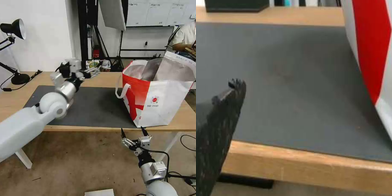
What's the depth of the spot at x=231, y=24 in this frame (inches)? 24.0 in
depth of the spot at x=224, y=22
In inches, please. 24.9 in
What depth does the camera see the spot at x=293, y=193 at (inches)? 44.0 in
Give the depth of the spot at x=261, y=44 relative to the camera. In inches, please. 18.1 in
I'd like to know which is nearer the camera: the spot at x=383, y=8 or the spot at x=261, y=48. the spot at x=383, y=8
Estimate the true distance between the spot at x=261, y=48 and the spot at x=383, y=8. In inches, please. 12.1 in
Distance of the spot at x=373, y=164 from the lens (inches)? 7.6 in
